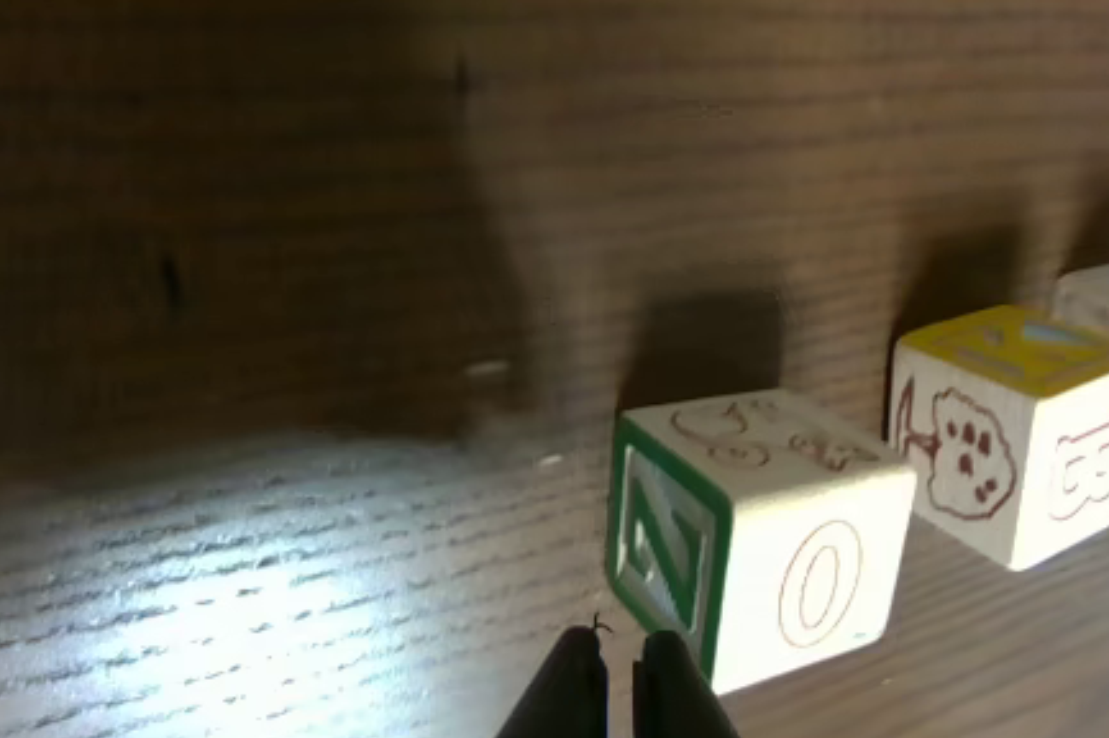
Q1. In pixel coordinates with the origin at the top-left and y increasing downward, which has the larger y value: the yellow-topped block at pixel [1020, 349] or the Z-sided block at pixel [759, 493]? Return JSON.
A1. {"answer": "the Z-sided block"}

Q2. To push the Z-sided block at pixel [759, 493] toward the yellow-topped block at pixel [1020, 349], which side of the Z-sided block at pixel [759, 493] does my hand go on, right or left, from the camera's view? Return JSON.
A2. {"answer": "left"}

Q3. To drag the yellow-topped block at pixel [1020, 349] toward the middle of the image, which side of it do you hold, left or right? Return JSON.
A3. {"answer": "left"}

